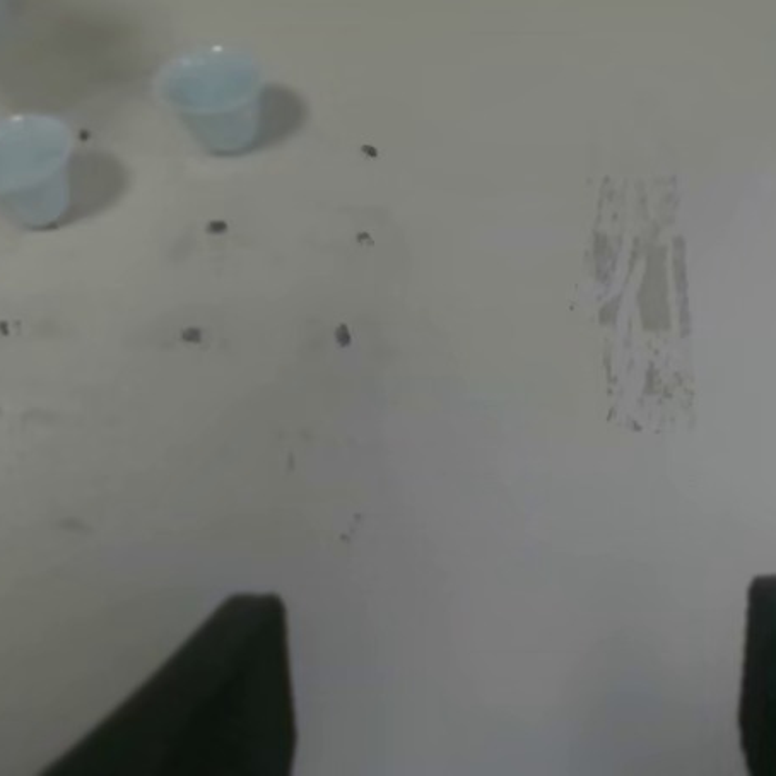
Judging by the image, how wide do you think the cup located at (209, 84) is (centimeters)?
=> I'd estimate 5.6 centimeters.
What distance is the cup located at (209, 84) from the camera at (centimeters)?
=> 56.9 centimeters, roughly.
